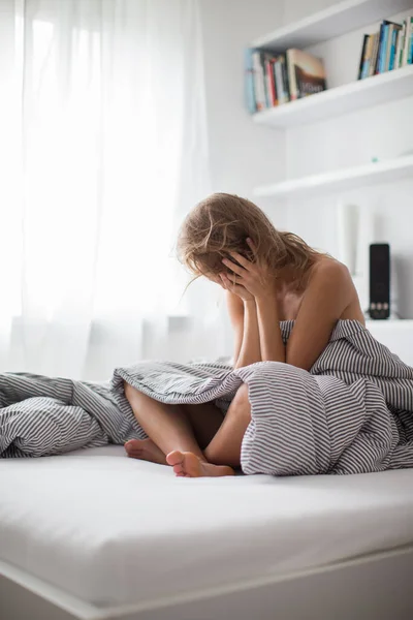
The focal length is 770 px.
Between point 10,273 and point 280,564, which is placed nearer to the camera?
point 280,564

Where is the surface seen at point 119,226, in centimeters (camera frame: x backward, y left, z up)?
(-292, 33, 32)

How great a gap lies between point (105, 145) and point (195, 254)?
138 centimetres

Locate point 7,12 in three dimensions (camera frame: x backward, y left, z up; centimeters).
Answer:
(-269, 70, 104)

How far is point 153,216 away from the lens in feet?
9.88

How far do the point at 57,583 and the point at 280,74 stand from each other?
2.72 metres

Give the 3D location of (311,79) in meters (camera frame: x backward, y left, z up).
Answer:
(-3.17, -0.43, 0.95)

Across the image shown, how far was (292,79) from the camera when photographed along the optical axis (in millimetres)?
3158

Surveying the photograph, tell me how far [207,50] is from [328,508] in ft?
8.64

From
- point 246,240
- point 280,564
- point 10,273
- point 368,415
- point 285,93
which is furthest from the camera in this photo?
point 285,93

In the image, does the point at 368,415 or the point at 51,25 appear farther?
the point at 51,25

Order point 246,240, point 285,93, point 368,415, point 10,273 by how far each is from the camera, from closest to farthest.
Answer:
1. point 368,415
2. point 246,240
3. point 10,273
4. point 285,93

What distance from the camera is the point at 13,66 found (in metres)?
2.71

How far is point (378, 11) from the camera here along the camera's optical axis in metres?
2.94

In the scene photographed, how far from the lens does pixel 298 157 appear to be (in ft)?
11.2

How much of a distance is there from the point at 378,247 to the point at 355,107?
0.67m

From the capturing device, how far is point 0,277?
104 inches

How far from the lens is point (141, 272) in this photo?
9.73ft

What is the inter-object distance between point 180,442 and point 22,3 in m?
1.94

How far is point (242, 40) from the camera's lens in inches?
132

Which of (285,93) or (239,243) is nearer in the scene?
(239,243)

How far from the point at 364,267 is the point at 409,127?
0.57m

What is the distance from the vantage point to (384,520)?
1.02m
